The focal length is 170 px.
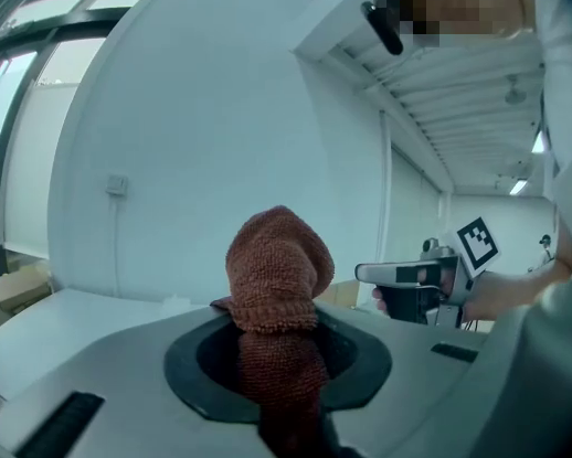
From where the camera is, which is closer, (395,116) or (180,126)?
(180,126)

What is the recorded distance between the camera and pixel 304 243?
0.316ft

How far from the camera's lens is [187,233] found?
66.5 centimetres

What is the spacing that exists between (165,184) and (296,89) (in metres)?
0.958

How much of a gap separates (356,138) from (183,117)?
1225mm

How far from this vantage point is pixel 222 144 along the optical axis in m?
0.696

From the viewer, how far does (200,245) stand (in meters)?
0.700

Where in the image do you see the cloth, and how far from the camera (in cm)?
[278, 259], 8.0 cm

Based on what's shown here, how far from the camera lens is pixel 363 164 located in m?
1.273

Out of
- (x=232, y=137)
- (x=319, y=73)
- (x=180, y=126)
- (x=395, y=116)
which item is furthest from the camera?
(x=395, y=116)

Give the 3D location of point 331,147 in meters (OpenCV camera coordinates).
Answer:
(0.323, -0.557, 1.059)

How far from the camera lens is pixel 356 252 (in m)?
1.317

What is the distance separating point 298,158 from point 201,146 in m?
0.539

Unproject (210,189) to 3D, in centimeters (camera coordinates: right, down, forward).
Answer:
(-34.2, -18.0, 69.6)

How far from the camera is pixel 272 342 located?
0.210ft

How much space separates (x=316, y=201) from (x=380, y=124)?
123.4cm

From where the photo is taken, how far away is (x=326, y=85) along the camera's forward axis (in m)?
0.989

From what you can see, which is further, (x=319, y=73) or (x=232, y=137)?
(x=319, y=73)
